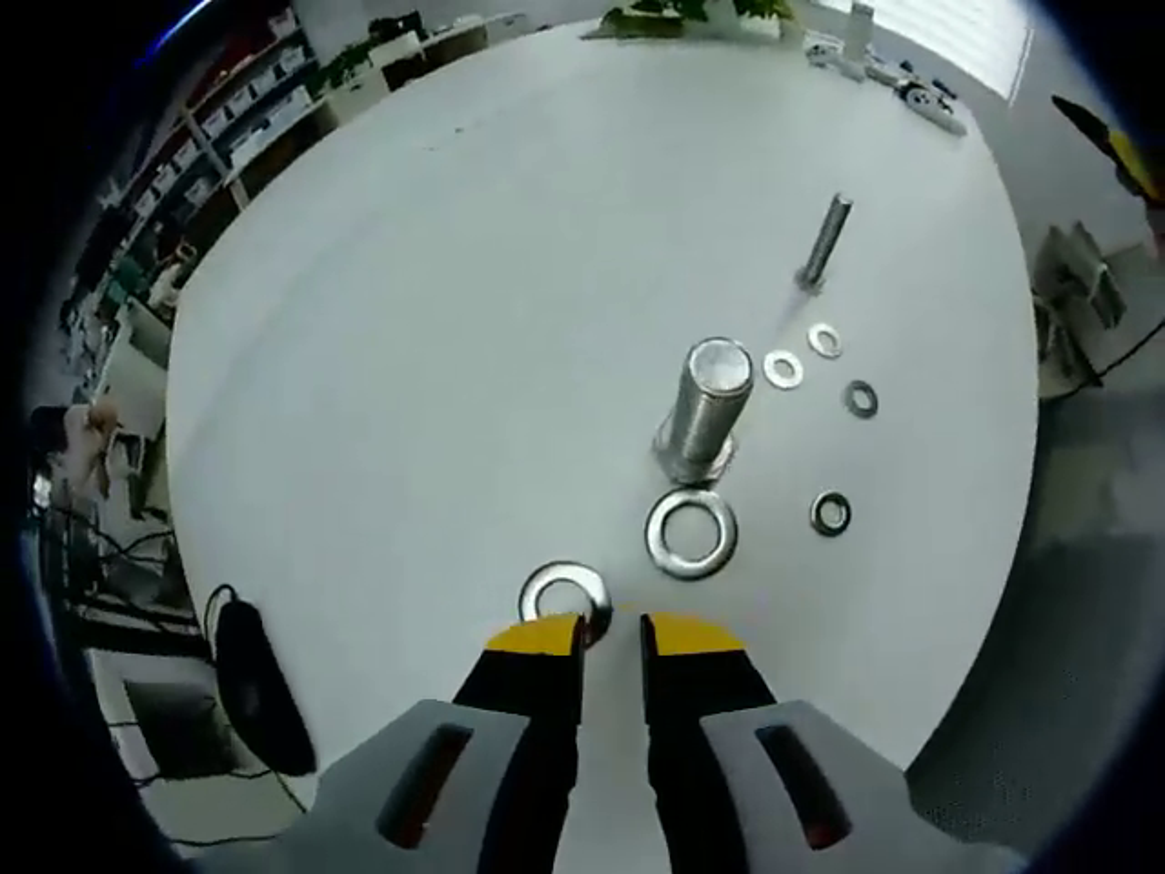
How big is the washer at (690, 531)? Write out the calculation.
Actual size ≈ 3.5 cm
Endpoints: (690, 490), (690, 579)
Size in pixels = 579 − 490 = 89 px
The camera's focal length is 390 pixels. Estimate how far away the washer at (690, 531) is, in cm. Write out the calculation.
Distance from the camera = focal length × actual size / size in pixels = 390 × 3.5 / 89 = 15.3 cm
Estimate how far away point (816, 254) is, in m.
0.159
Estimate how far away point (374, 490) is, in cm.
16.3
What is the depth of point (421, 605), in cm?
14.3
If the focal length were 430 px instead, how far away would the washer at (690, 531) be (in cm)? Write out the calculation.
Distance from the camera = focal length × actual size / size in pixels = 430 × 3.5 / 89 = 16.9 cm
